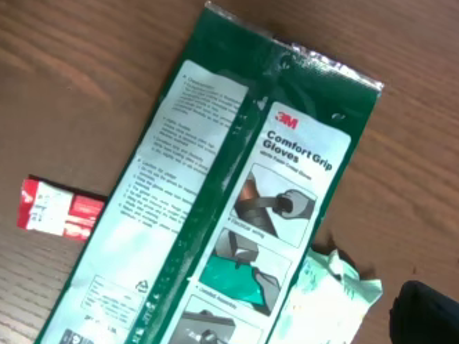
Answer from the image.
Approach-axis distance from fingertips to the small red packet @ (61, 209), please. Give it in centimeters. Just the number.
18.8

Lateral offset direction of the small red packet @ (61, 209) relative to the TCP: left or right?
left

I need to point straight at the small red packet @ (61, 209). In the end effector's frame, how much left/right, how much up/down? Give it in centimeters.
8.6 left, 10.2 down

